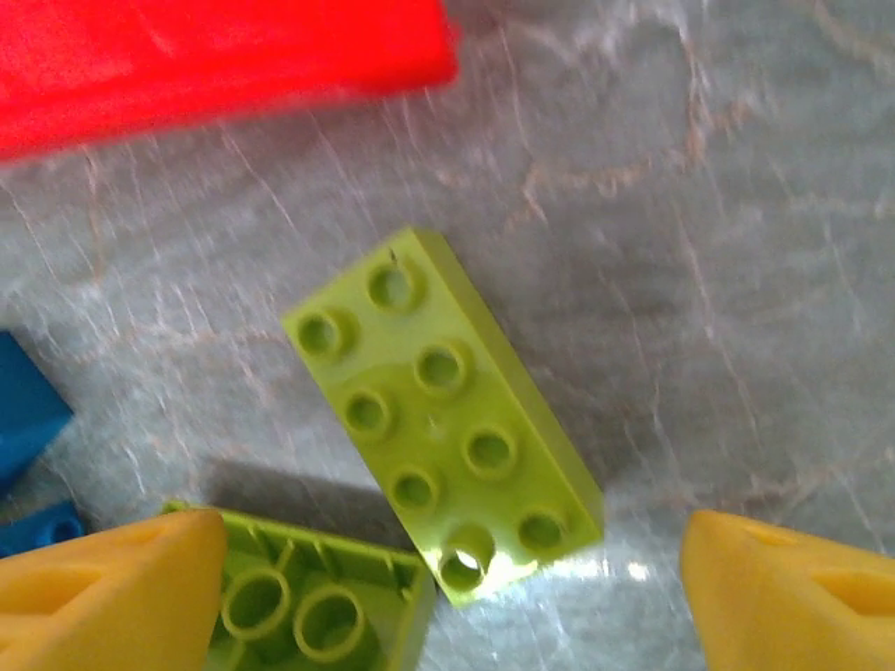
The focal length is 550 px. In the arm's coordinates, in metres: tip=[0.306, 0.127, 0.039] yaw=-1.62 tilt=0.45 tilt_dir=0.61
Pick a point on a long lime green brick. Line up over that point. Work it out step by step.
Long lime green brick: at (473, 462)
Spot straight below the gripper: (462, 524)
Offset right in the picture: about 0.003 m
Offset up in the picture: about 0.012 m
Picture right, in the arm's axes = (cos(yaw), sin(yaw)) = (cos(-1.62), sin(-1.62)) = (-0.049, -0.999)
Picture up, in the arm's axes = (-sin(yaw), cos(yaw)) = (0.999, -0.049)
Move = offset right * picture right + offset up * picture up = 0.003 * (-0.049, -0.999) + 0.012 * (0.999, -0.049) = (0.012, -0.004) m
Target = tip + move = (0.306, 0.127) + (0.012, -0.004) = (0.318, 0.123) m
Length of the move = sqrt(0.012^2 + (-0.004)^2) = 0.013 m
Already lined up (within 0.02 m)? 0.013 < 0.02, so yes
